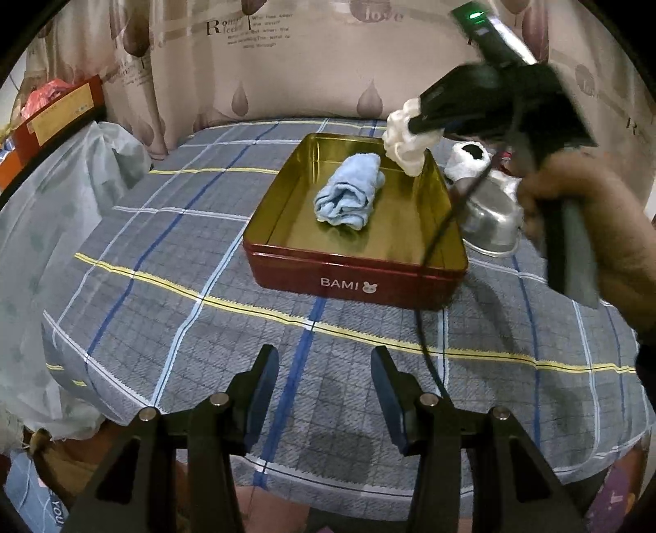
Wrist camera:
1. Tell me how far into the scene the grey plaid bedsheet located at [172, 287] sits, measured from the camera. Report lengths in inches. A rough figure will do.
9 in
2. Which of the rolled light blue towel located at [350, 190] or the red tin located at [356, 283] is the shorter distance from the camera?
the red tin
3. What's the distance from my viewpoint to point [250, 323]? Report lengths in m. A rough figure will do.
0.19 m
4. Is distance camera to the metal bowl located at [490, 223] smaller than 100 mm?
no
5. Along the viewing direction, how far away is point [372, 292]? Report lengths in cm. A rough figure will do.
19 cm
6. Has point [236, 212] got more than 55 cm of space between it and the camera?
no
